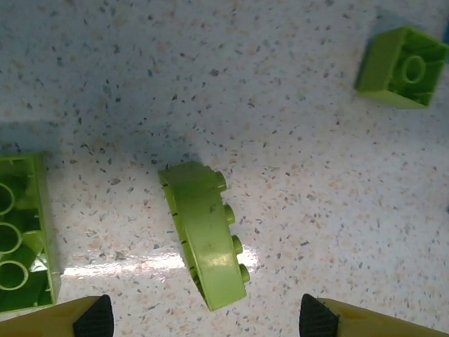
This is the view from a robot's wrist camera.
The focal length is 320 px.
how far till the fingertips are even with the tipped lime brick at <206, 237>
Report lengths in millimeters.
Answer:
47
